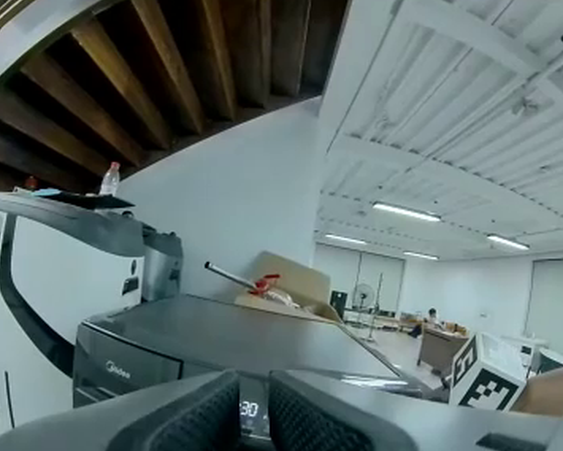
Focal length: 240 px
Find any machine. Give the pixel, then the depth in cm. 195,334, 40.4 cm
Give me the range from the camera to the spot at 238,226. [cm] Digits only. 177.4
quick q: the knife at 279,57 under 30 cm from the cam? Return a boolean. knife not visible
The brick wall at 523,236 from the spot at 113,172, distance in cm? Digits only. can't see any brick wall
